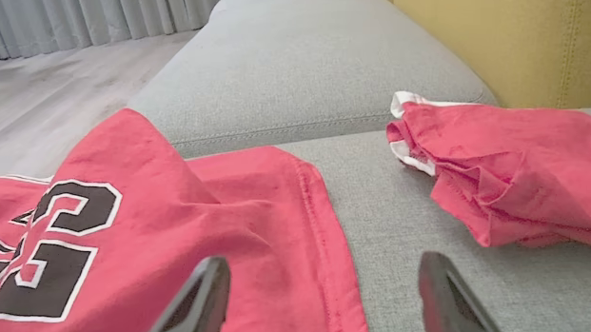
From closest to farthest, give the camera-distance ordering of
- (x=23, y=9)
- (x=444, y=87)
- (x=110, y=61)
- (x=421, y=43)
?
(x=444, y=87) → (x=421, y=43) → (x=110, y=61) → (x=23, y=9)

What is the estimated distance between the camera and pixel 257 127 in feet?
2.007

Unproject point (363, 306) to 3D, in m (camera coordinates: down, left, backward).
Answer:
(0.065, -0.031, -0.210)

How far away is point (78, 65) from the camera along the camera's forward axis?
9.875 feet

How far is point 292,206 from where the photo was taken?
28.0 centimetres

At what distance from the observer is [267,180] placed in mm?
300

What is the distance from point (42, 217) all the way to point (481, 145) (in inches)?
9.58

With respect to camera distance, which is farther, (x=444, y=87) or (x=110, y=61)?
(x=110, y=61)

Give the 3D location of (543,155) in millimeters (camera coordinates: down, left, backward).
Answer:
(-6, -144, -268)

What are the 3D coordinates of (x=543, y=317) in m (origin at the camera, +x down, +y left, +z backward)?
(0.067, -0.111, -0.198)

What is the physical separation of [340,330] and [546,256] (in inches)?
4.66

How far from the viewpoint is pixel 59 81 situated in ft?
8.798

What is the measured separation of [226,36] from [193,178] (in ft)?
2.603

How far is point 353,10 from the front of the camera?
1115 millimetres

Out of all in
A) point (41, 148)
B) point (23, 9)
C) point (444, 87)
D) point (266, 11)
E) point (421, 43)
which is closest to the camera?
point (444, 87)

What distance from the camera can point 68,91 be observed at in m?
2.439

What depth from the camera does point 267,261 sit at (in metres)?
0.231

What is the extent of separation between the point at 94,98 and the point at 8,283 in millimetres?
2185

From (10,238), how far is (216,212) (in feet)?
0.521

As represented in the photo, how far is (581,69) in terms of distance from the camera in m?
0.536

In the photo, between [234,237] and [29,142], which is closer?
[234,237]

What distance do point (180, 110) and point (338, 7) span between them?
2.180 ft

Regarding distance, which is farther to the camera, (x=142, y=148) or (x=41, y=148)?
(x=41, y=148)
